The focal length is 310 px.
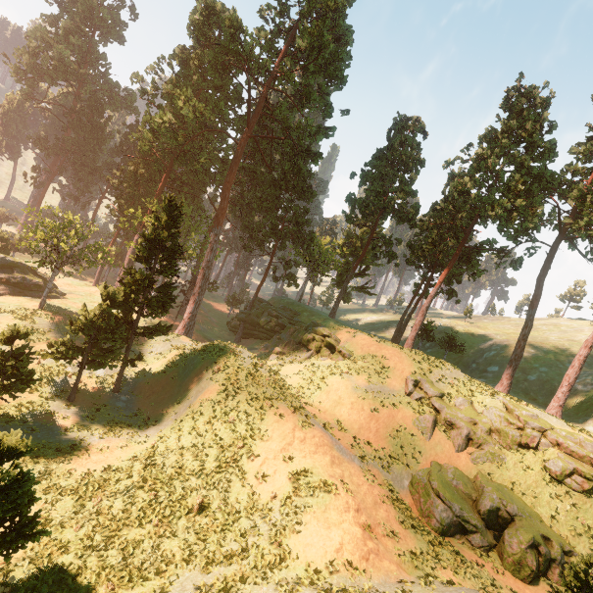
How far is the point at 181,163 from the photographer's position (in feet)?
136

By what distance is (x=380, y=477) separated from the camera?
2090cm

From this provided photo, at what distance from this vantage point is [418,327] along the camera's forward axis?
33933 millimetres

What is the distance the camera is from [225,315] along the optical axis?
2439 inches

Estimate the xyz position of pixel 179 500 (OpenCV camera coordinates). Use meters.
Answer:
(-5.76, 10.08, 15.67)

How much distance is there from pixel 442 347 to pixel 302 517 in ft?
112

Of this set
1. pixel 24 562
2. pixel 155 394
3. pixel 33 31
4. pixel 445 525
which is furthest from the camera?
pixel 33 31

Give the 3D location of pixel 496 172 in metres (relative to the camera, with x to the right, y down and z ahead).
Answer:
(20.07, -12.40, 31.17)

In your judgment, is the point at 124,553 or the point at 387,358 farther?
the point at 387,358

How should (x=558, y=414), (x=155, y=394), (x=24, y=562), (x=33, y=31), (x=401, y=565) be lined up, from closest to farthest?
(x=24, y=562) → (x=401, y=565) → (x=155, y=394) → (x=558, y=414) → (x=33, y=31)

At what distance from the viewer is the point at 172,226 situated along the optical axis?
25.6 m

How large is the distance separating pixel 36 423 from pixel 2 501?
40.5 ft

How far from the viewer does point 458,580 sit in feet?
48.6

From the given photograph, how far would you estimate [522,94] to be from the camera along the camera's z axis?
3171 centimetres

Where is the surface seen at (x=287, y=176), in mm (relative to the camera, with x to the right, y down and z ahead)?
(-1141, -15677, 40932)

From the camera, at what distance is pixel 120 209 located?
4626cm

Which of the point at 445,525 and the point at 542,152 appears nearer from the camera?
the point at 445,525

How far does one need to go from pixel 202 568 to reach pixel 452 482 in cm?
1575

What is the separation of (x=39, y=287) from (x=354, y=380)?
35385mm

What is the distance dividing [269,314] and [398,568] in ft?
107

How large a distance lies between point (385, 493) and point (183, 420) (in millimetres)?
13698

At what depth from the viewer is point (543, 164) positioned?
3291 centimetres

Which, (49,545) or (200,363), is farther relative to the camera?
(200,363)
